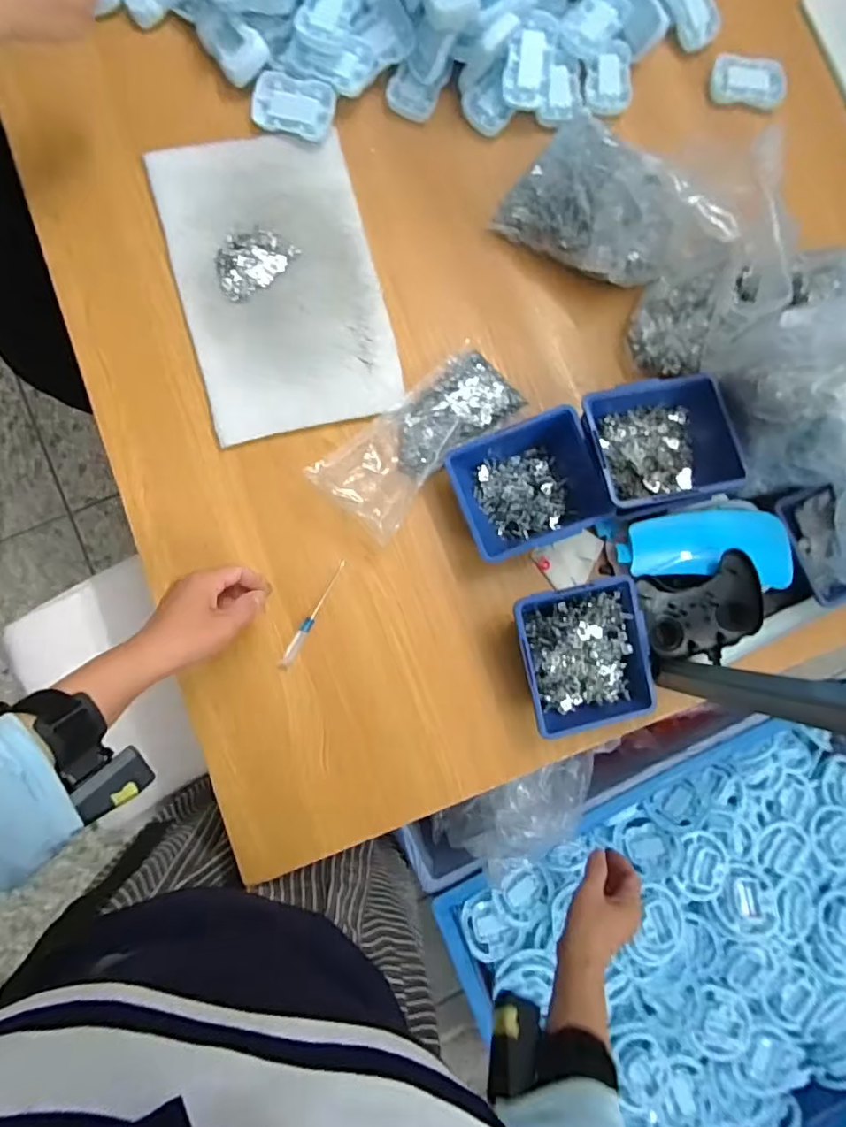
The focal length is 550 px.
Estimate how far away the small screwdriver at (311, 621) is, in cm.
56.3
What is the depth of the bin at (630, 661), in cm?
55.5
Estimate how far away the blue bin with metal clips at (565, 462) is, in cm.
56.6
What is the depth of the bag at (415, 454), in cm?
57.3
